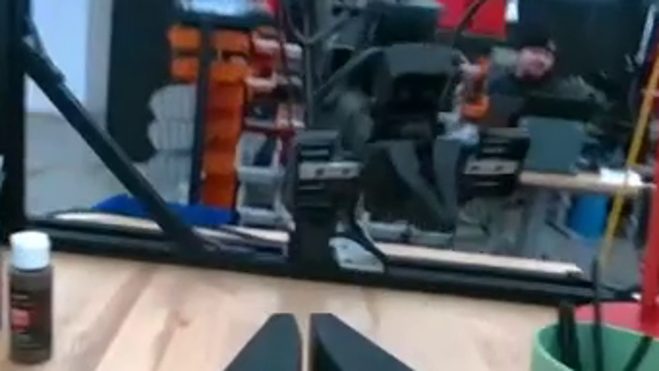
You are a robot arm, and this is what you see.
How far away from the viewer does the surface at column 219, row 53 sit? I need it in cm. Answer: It's about 239.8 cm away.
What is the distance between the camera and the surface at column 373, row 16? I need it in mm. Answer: Its depth is about 508 mm.
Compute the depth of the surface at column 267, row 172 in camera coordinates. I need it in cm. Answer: It's 224.4 cm away.
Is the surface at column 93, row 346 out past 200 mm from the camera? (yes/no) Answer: yes
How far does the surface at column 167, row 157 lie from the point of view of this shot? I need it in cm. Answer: Its depth is about 263.3 cm.
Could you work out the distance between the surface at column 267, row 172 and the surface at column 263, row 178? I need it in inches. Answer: I get 1.0 in.
